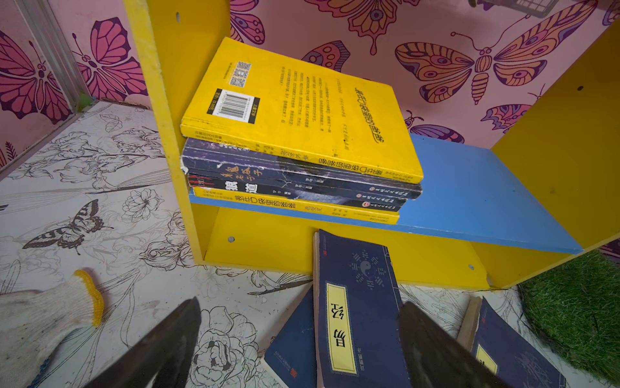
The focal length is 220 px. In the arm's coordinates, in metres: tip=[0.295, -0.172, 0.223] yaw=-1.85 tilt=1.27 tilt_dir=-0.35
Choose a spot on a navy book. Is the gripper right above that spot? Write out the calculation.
Navy book: at (289, 359)
Going straight down, the gripper lands at: (256, 381)
Error right in the picture ~ 0.032 m
Error up in the picture ~ 0.018 m
Picture right, in the arm's axes = (cos(yaw), sin(yaw)) = (cos(-1.85), sin(-1.85)) = (-0.276, -0.961)
Picture up, in the arm's axes = (-sin(yaw), cos(yaw)) = (0.961, -0.276)
Move = error right * picture right + error up * picture up = 0.032 * (-0.276, -0.961) + 0.018 * (0.961, -0.276) = (0.008, -0.036) m
Target = tip + move = (0.295, -0.172) + (0.008, -0.036) = (0.303, -0.208) m
Distance to move = sqrt(0.008**2 + (-0.036)**2) = 0.037 m
Lined up (within 0.02 m)? 0.037 >= 0.02, so no
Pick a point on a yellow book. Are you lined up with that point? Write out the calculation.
Yellow book: at (274, 104)
Going straight down, the gripper lands at: (256, 381)
Error right in the picture ~ -0.026 m, ignoring height (the point only appears right of the landing spot because of the viewpoint)
Error up in the picture ~ 0.159 m
Picture right, in the arm's axes = (cos(yaw), sin(yaw)) = (cos(-1.85), sin(-1.85)) = (-0.276, -0.961)
Picture up, in the arm's axes = (-sin(yaw), cos(yaw)) = (0.961, -0.276)
Move = error right * picture right + error up * picture up = -0.026 * (-0.276, -0.961) + 0.159 * (0.961, -0.276) = (0.160, -0.019) m
Target = tip + move = (0.295, -0.172) + (0.160, -0.019) = (0.455, -0.191) m
Distance to move = sqrt(0.160**2 + (-0.019)**2) = 0.161 m
Lined up (within 0.02 m)? 0.161 >= 0.02, so no
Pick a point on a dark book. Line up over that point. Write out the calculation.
Dark book: at (205, 155)
Going straight down, the gripper lands at: (256, 381)
Error right in the picture ~ -0.071 m
Error up in the picture ~ 0.101 m
Picture right, in the arm's axes = (cos(yaw), sin(yaw)) = (cos(-1.85), sin(-1.85)) = (-0.276, -0.961)
Picture up, in the arm's axes = (-sin(yaw), cos(yaw)) = (0.961, -0.276)
Move = error right * picture right + error up * picture up = -0.071 * (-0.276, -0.961) + 0.101 * (0.961, -0.276) = (0.117, 0.040) m
Target = tip + move = (0.295, -0.172) + (0.117, 0.040) = (0.412, -0.132) m
Distance to move = sqrt(0.117**2 + 0.040**2) = 0.124 m
Lined up before the move (within 0.02 m)? 0.124 >= 0.02, so no
